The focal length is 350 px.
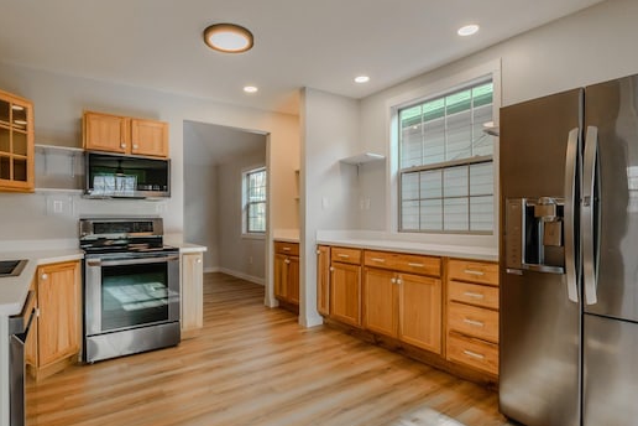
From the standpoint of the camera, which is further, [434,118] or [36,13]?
[434,118]

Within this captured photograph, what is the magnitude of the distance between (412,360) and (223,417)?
63.3 inches

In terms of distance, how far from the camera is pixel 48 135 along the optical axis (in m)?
3.02

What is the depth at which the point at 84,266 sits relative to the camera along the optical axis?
8.70 feet

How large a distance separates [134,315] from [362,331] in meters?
2.05

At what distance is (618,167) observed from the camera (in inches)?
67.7

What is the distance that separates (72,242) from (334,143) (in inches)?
110

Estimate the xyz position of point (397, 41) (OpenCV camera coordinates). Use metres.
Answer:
(0.59, -1.33, 2.83)

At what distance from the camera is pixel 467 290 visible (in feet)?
8.21

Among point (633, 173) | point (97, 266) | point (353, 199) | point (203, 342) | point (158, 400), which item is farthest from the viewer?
point (353, 199)

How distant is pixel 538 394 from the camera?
193 cm

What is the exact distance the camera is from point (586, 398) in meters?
1.77

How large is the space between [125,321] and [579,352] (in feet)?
10.0

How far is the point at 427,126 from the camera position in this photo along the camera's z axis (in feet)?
11.7

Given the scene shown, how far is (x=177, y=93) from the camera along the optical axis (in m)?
3.73

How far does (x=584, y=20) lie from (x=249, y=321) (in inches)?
148

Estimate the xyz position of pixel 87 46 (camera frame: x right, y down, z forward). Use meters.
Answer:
(-1.84, -1.31, 2.67)

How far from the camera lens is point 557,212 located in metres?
1.88

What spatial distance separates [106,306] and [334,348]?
1.95 m

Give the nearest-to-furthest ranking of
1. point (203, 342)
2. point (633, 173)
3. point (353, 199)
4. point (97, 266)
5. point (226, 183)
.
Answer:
1. point (633, 173)
2. point (97, 266)
3. point (203, 342)
4. point (353, 199)
5. point (226, 183)

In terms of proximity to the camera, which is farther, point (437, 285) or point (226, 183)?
point (226, 183)

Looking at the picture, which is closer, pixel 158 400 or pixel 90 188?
pixel 158 400

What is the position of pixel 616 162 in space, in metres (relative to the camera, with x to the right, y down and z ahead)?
(1.34, -0.22, 1.73)
